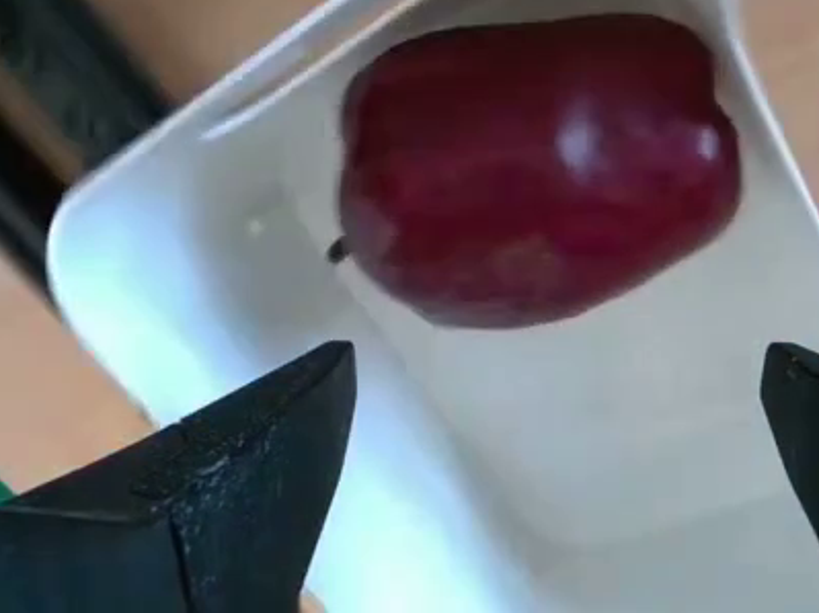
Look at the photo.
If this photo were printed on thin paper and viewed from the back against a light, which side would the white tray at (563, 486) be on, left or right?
left
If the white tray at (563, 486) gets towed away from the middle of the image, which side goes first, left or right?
right
